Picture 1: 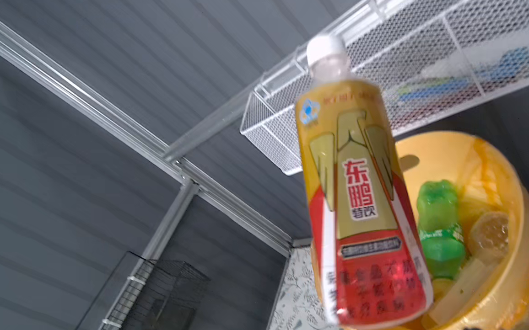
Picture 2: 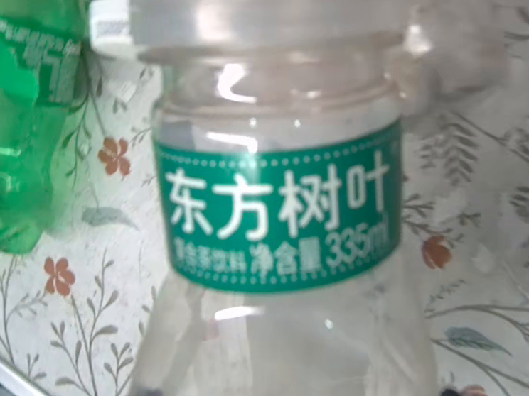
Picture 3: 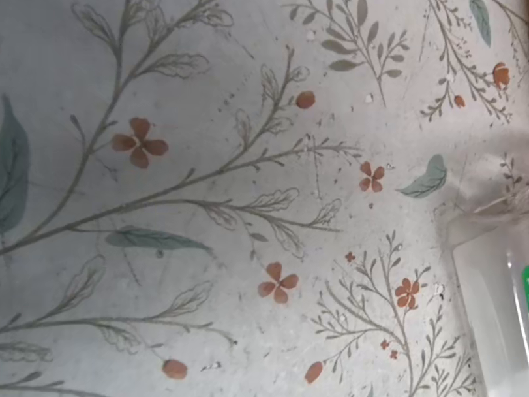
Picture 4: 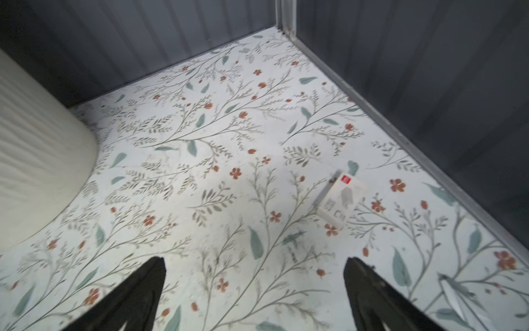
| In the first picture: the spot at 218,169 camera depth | 87.0 cm |
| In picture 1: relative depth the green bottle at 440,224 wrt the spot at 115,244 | -38.2 cm |
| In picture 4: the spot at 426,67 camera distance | 22.8 cm |
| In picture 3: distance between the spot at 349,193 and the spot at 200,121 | 5.9 cm |
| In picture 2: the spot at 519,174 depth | 18.5 cm |
